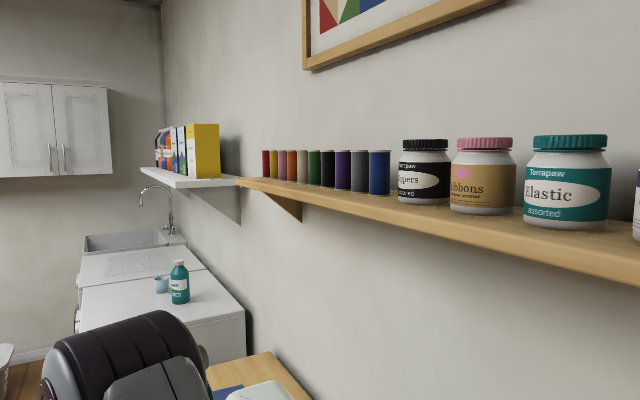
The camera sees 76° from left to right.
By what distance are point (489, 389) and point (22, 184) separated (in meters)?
3.089

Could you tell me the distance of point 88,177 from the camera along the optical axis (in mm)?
2887

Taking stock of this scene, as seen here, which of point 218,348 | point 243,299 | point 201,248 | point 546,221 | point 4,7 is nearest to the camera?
point 546,221

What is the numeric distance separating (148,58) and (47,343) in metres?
2.159

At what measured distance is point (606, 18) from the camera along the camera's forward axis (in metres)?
0.434

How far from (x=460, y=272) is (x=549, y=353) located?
16.2 cm

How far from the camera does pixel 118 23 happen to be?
287.3 cm

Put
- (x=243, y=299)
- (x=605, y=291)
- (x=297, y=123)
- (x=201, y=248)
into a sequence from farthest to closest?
(x=201, y=248), (x=243, y=299), (x=297, y=123), (x=605, y=291)

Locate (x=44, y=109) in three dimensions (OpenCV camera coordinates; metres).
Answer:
(-1.672, -0.549, 2.474)

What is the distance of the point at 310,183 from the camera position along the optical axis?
856 millimetres

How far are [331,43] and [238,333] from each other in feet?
3.694

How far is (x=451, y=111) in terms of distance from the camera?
0.631m

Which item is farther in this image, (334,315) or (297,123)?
(297,123)

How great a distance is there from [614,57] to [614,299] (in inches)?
10.25

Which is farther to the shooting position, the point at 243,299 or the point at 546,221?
the point at 243,299

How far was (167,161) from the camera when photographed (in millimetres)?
2027

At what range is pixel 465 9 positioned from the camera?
570 mm

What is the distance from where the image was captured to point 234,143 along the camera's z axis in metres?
1.629

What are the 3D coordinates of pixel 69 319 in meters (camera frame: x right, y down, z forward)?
(-1.799, 0.858, 2.926)

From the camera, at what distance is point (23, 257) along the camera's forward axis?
275.5 cm

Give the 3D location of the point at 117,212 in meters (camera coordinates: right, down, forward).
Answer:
(-1.491, 0.092, 3.000)

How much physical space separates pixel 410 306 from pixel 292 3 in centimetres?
83.1

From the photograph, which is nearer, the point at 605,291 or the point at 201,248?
the point at 605,291
